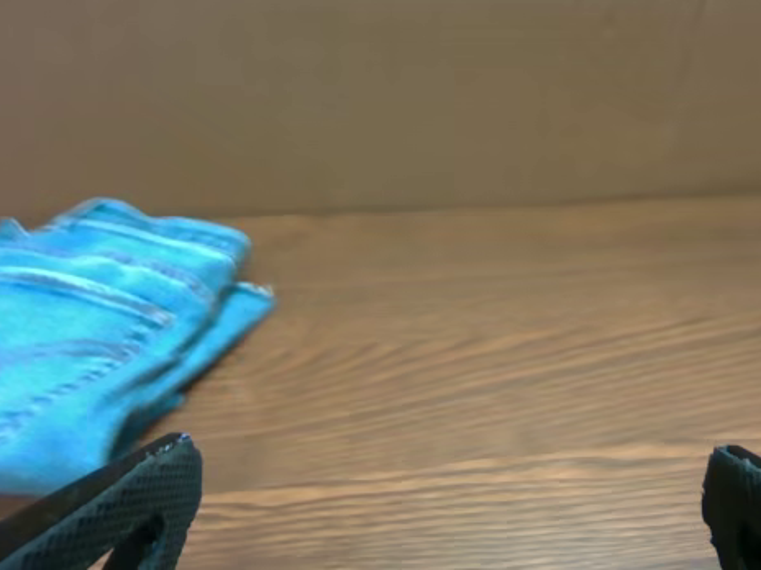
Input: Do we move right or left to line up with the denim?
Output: left
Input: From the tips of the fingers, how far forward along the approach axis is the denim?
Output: approx. 8.8 inches
